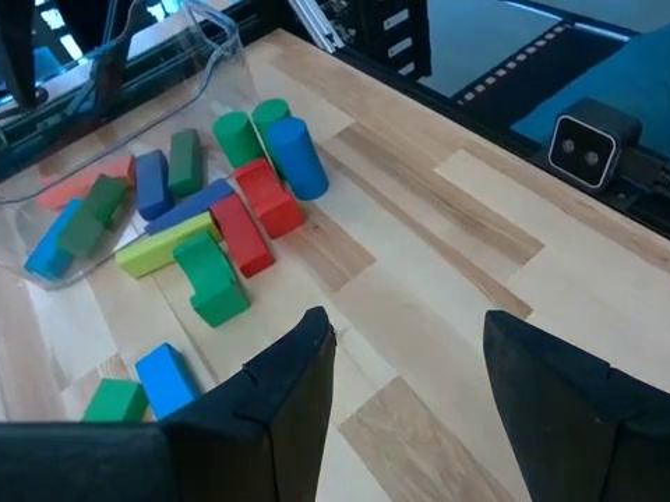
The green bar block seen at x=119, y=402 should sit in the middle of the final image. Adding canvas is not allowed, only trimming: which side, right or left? Right.
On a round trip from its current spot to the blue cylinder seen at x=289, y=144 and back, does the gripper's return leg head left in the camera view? No.
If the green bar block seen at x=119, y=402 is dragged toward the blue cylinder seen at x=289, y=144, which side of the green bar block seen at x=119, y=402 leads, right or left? Right.
